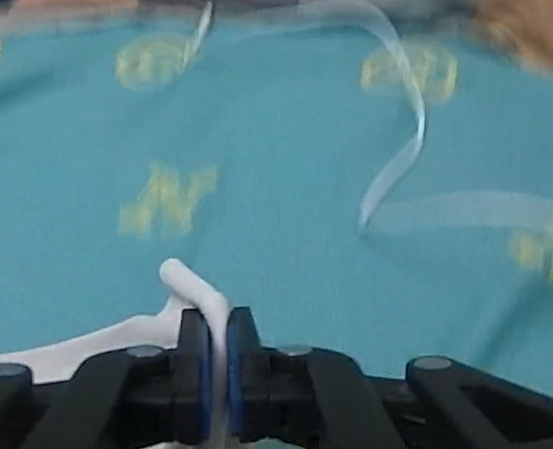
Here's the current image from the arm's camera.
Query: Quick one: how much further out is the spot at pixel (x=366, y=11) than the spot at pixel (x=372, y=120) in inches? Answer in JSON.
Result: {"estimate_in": 5}
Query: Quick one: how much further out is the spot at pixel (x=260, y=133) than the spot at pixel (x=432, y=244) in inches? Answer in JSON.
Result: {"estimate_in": 3}
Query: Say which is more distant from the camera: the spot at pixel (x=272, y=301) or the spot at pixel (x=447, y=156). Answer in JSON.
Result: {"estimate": "spot at pixel (x=447, y=156)"}
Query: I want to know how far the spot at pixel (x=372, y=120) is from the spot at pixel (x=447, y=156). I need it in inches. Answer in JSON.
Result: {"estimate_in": 2}
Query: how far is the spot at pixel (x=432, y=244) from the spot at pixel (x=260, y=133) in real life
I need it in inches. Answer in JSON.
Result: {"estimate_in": 5}
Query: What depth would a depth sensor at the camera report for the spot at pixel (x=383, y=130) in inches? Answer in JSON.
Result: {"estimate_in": 15}
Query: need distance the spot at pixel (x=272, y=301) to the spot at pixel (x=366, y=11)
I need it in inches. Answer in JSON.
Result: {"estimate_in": 13}
